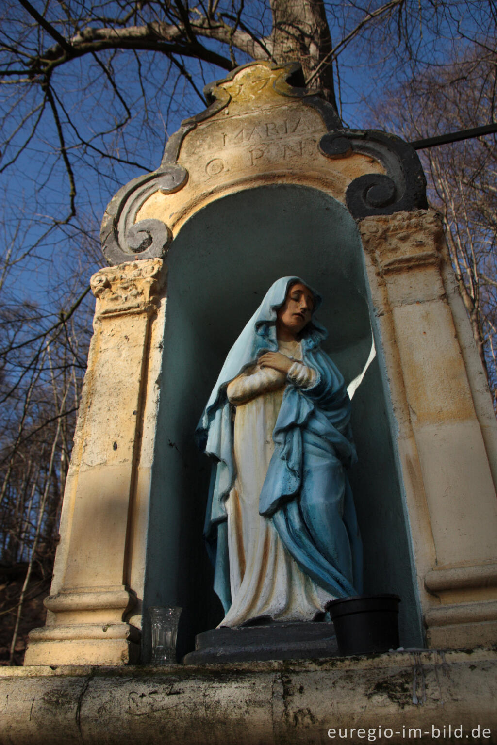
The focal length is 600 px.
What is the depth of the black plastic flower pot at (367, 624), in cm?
210.7
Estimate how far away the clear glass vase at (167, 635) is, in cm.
262.1
